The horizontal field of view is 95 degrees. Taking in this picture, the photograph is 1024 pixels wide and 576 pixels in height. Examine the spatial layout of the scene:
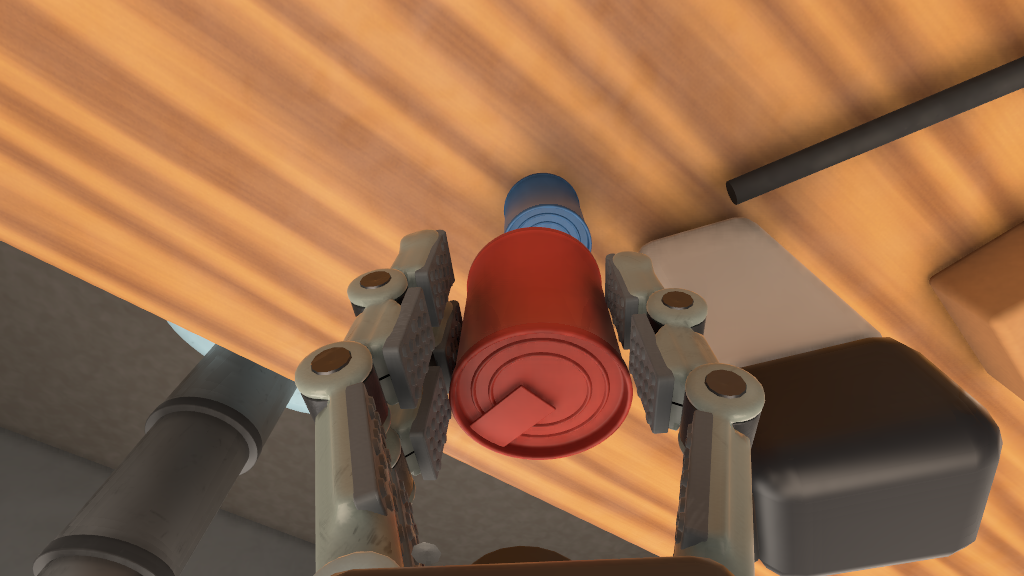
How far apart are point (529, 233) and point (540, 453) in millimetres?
73

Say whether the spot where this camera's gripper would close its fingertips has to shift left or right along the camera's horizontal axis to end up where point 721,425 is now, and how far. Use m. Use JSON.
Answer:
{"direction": "right", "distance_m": 0.033}

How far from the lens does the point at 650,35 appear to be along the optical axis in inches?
10.50

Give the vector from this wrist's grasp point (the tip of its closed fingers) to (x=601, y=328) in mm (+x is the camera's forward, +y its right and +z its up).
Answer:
(-16, 19, -8)

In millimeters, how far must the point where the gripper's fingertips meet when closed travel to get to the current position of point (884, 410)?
128

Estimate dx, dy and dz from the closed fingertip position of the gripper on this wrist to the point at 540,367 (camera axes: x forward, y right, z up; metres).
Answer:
(-0.016, 0.002, -0.019)

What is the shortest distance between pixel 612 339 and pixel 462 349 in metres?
0.042

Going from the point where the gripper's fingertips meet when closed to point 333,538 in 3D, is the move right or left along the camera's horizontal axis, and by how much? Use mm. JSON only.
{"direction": "left", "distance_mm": 31}

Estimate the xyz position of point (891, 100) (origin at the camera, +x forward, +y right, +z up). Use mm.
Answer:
(284, 230, 114)

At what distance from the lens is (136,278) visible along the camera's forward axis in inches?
13.76

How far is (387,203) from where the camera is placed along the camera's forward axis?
1.045ft

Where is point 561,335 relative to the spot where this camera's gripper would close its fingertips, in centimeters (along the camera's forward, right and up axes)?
(-2.2, 0.7, -1.0)

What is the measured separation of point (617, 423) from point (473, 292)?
0.197 ft

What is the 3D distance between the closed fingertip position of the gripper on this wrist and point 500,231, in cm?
18.9

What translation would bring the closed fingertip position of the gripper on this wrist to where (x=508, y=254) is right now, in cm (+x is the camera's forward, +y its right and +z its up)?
(1.0, -0.7, 1.4)

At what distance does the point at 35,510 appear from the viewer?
1.410 m

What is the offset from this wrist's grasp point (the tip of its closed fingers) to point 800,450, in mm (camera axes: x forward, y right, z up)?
(14, 92, -52)

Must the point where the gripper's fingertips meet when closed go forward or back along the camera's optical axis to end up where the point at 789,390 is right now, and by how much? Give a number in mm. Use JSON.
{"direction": "forward", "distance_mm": 33}

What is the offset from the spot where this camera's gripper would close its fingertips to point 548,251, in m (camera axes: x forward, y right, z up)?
(0.008, 0.006, 0.015)

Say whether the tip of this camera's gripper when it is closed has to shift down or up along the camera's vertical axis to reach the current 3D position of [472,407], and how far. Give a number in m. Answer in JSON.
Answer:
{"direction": "down", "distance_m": 0.032}
